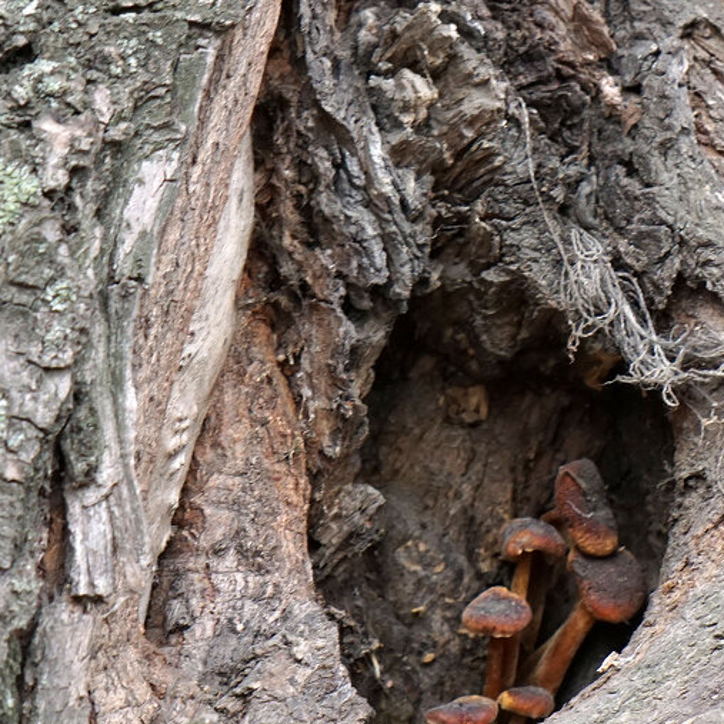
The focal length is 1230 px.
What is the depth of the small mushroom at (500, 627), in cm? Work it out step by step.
Edge pixels: (513, 591), (482, 694)
Real span: about 25.3 cm
Span in pixels = sqrt((513 - 482)^2 + (694 - 591)^2) = 108 px
Depth = focal length * real span / span in pixels = 1230 * 25.3 / 108 = 288.1 cm
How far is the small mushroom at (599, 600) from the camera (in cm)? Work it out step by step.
Edge pixels: (601, 557), (557, 691)
Real span: about 34.2 cm
Span in pixels = sqrt((601 - 557)^2 + (691 - 557)^2) = 141 px
Depth = focal length * real span / span in pixels = 1230 * 34.2 / 141 = 298.3 cm
